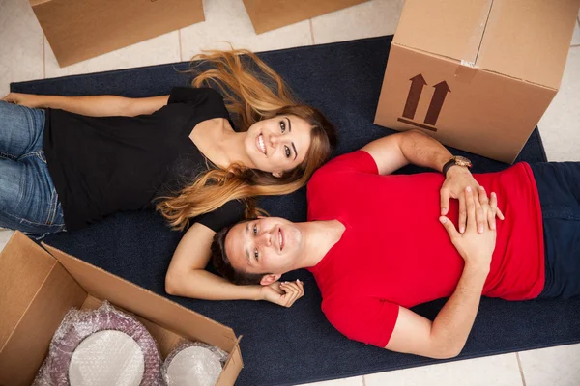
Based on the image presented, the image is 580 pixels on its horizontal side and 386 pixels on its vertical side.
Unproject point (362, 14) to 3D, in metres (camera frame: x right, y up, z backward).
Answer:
(0.33, 0.81, -2.61)

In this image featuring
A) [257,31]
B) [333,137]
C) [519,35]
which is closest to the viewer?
[519,35]

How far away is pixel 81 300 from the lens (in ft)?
6.59

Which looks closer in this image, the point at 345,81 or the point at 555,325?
the point at 555,325

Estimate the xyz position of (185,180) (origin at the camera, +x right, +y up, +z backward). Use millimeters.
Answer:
(-369, 43, -2021)

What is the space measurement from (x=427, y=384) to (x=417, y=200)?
0.70 meters

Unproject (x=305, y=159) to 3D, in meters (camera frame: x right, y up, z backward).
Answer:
(0.06, 0.12, -2.03)

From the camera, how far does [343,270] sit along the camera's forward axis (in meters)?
1.83

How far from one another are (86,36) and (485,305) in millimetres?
1945

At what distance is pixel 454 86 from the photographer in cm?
192

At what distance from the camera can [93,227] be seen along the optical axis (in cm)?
229

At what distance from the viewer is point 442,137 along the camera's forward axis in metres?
2.24

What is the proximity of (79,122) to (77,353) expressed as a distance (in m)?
0.80

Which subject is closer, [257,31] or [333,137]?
[333,137]

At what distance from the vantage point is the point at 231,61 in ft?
7.74

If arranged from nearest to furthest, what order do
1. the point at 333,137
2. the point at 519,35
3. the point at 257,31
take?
the point at 519,35
the point at 333,137
the point at 257,31

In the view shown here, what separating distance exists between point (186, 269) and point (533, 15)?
1424 millimetres

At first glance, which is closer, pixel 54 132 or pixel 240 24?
pixel 54 132

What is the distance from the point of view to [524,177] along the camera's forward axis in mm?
1869

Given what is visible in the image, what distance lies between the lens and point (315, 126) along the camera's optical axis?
6.67ft

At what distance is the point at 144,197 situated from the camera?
2061 mm

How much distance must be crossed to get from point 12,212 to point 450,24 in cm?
158

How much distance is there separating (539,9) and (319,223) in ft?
3.23
